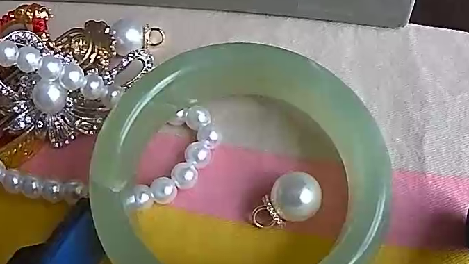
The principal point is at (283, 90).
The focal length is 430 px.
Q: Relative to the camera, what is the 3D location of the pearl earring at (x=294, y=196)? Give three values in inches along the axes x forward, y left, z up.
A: 4.3, -0.1, -1.1
